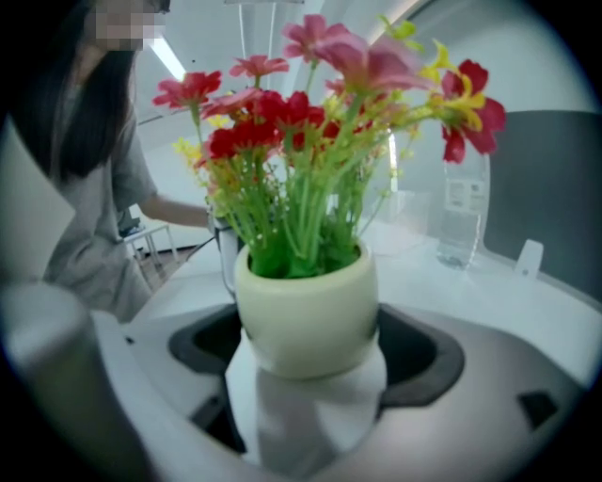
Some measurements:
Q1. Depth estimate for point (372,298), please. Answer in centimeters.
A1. 6.3

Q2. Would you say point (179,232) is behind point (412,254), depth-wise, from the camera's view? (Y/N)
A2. Y

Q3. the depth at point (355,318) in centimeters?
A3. 5.6

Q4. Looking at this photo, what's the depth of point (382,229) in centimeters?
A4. 24.5

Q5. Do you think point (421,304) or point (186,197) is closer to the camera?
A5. point (421,304)

